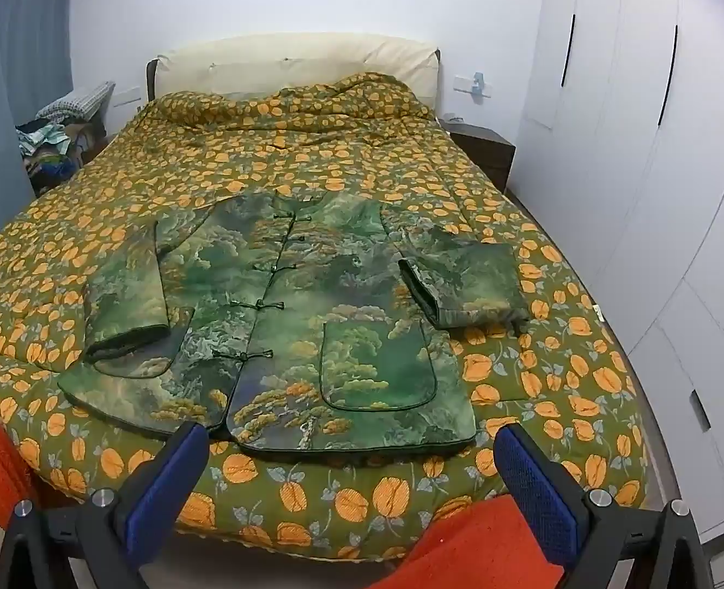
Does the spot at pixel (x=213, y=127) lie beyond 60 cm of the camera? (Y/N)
Y
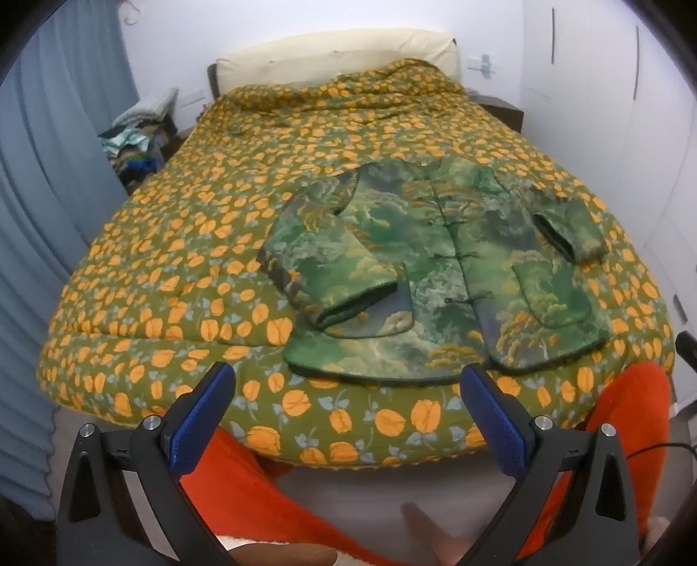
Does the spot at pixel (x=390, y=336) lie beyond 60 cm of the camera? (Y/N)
N
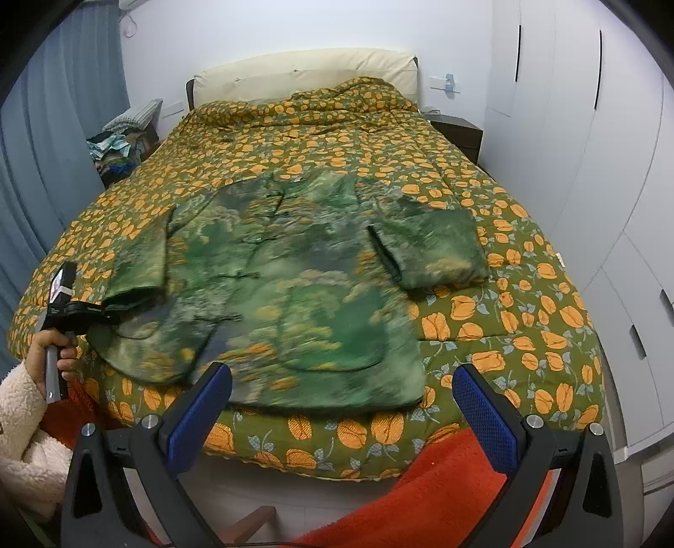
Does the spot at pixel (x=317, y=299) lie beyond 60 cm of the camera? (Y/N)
N
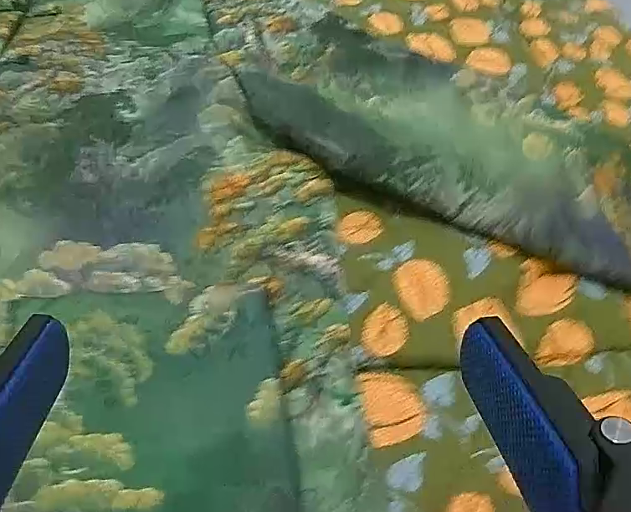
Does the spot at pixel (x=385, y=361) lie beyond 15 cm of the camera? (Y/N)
Y
